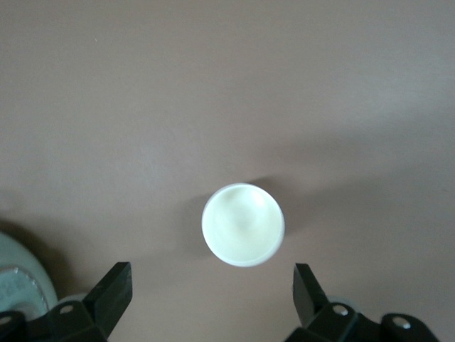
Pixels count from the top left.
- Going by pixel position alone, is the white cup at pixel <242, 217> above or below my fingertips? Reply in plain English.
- In the shot, the white cup at pixel <242, 217> is above the fingertips.
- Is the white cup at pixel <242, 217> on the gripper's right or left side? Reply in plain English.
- From the hand's current position, the white cup at pixel <242, 217> is to the right.
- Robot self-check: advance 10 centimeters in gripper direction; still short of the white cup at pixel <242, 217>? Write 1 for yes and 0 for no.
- 1
